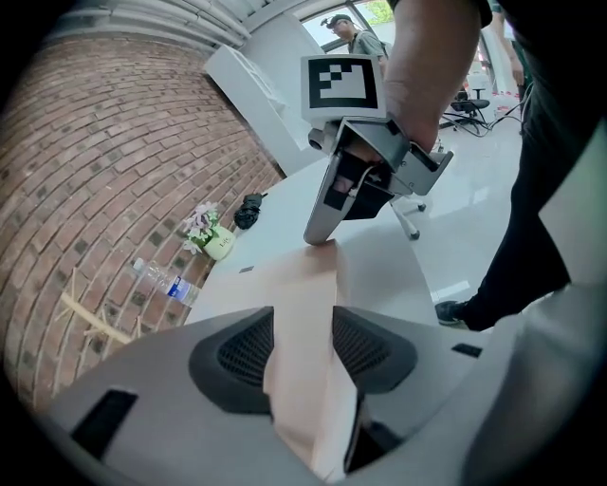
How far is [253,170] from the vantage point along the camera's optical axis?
3.232 ft

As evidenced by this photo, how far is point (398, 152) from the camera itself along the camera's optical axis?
90mm

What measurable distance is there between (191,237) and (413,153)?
0.564 metres

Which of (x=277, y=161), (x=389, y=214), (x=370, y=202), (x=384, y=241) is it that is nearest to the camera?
(x=370, y=202)

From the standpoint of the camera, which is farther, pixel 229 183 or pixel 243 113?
pixel 243 113

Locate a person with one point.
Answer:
[355, 33]

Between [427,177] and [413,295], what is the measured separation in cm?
12.8

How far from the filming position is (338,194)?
0.128 m

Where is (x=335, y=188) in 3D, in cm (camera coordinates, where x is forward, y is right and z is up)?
(12.6, 3.0, 4.7)

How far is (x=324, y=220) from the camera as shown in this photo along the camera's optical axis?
0.488 feet

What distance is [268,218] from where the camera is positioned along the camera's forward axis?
51.0 cm

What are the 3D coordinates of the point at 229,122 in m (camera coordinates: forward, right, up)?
(0.858, -0.569, 0.906)

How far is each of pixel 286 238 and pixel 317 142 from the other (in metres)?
0.252

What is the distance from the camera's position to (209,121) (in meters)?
0.682

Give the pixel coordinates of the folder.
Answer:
[284,286]

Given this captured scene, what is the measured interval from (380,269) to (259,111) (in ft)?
4.516

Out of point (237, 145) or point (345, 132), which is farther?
point (237, 145)

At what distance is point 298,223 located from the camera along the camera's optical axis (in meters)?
0.387

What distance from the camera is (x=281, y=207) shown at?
1.701ft
